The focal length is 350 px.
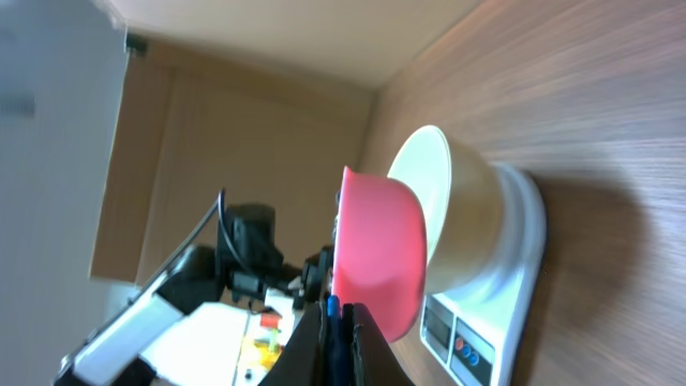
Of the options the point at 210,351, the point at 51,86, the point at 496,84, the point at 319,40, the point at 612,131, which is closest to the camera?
the point at 612,131

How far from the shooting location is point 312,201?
3.541ft

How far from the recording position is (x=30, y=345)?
7.812ft

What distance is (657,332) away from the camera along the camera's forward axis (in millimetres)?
198

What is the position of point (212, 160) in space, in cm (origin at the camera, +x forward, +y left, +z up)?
(103.6, 37.8, 9.5)

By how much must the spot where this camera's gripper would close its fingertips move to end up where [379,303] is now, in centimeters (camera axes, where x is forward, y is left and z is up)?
(2.2, -1.4, -0.3)

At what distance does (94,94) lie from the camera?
7.564 feet

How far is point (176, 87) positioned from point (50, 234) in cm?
208.1

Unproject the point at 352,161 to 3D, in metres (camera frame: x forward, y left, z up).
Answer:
(1.085, -0.039, 0.096)

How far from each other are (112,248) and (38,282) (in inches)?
77.39

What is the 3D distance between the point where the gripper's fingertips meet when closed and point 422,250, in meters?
0.046

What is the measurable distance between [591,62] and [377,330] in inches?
12.81

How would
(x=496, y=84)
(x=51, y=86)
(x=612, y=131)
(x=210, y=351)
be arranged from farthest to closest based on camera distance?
(x=51, y=86)
(x=210, y=351)
(x=496, y=84)
(x=612, y=131)

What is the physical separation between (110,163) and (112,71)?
5.629 ft

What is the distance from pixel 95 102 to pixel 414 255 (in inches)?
110.85

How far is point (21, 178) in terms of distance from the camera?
7.521 ft

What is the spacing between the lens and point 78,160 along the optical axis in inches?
91.52

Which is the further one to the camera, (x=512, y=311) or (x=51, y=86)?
(x=51, y=86)

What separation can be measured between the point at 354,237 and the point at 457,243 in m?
0.172

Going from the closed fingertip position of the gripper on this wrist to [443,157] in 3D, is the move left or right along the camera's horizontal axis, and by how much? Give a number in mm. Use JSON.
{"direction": "right", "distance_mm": 85}

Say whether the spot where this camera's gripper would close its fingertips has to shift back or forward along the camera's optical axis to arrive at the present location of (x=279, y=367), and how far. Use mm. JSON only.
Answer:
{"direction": "back", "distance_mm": 34}

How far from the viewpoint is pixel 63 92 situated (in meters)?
2.282

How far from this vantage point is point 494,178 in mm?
304

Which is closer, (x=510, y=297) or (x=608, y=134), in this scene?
(x=608, y=134)

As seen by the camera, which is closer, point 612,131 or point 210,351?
point 612,131

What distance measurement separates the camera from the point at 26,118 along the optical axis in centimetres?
227.0

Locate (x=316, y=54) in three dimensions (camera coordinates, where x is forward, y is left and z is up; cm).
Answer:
(87.6, 5.8, 34.8)
